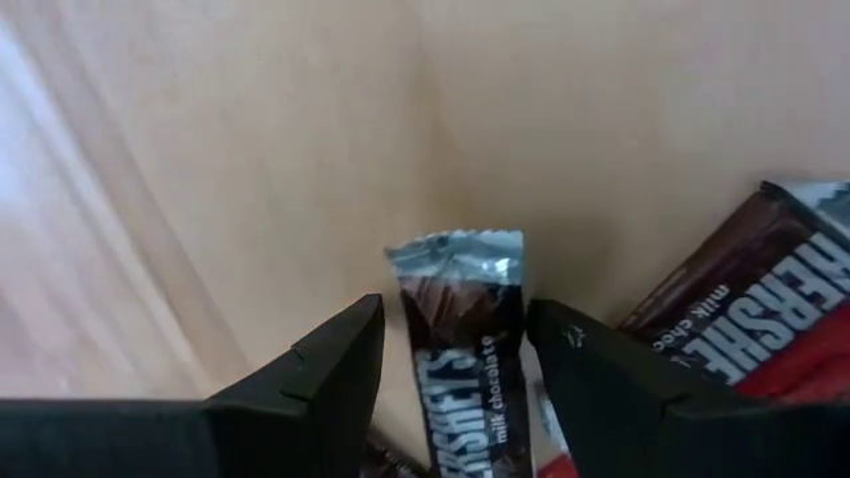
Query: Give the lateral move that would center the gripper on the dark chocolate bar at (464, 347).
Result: left 0.2 cm
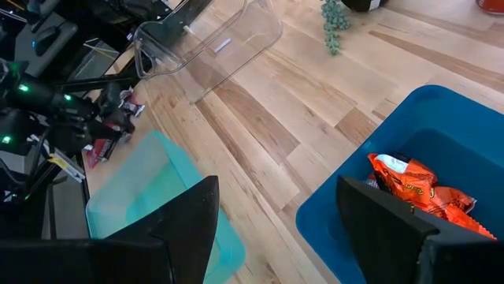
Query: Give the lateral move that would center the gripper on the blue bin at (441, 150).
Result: right 18.3 cm
